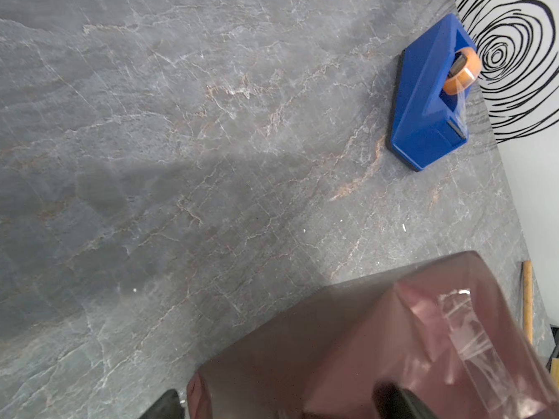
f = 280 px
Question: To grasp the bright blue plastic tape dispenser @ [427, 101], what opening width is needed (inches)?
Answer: roughly 3.1 in

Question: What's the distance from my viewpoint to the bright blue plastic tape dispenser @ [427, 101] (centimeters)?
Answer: roughly 30.1 cm

